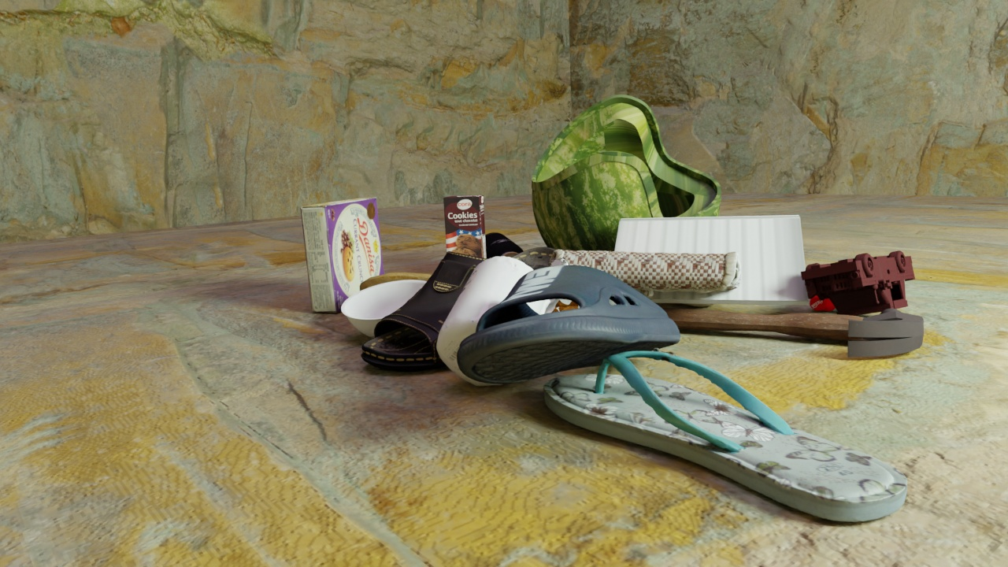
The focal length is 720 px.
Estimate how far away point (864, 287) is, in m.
0.747
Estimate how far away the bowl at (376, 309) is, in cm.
82.1
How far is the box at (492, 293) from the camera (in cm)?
66.1
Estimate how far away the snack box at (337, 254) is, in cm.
101.2
